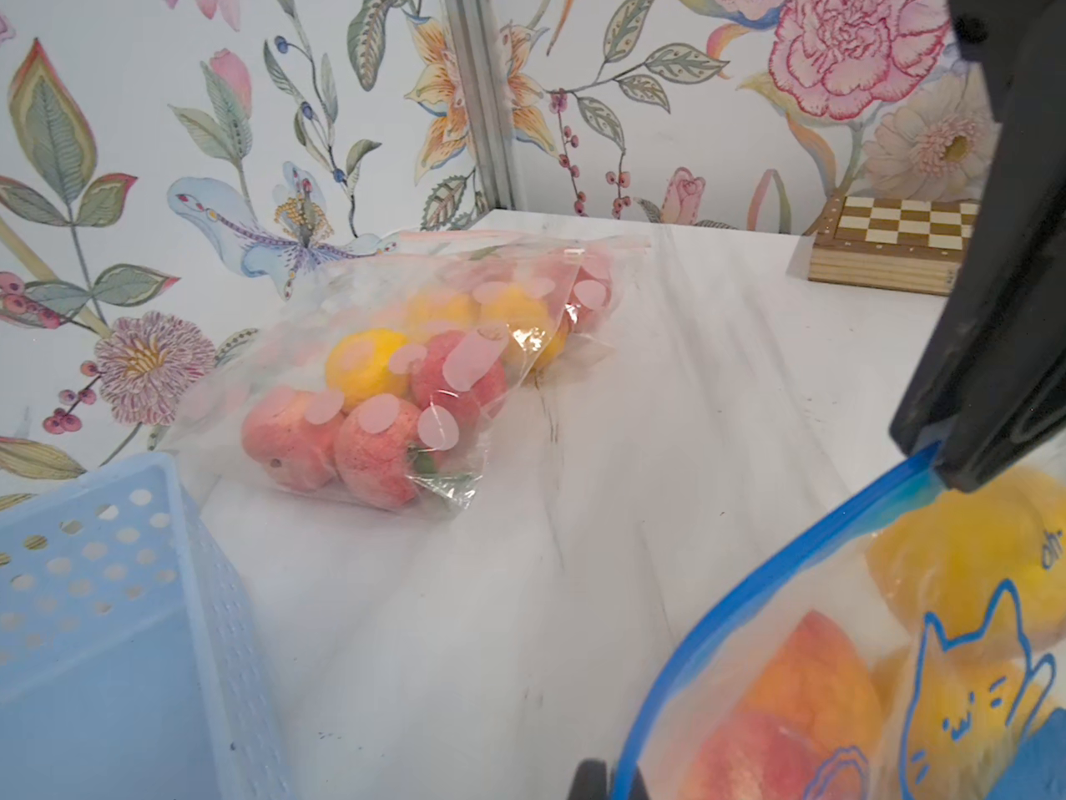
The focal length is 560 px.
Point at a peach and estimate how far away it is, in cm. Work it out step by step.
Location: (289, 437)
Edges: (284, 487), (295, 390)
Size in the image = sqrt((295 - 284)**2 + (487 - 390)**2) = 98 px
Real size ~ 5.8 cm
Depth = focal length * real size / size in the image = 560 * 5.8 / 98 = 33.1 cm
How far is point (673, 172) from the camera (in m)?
0.67
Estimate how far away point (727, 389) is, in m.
0.41
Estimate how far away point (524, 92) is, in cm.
68.5
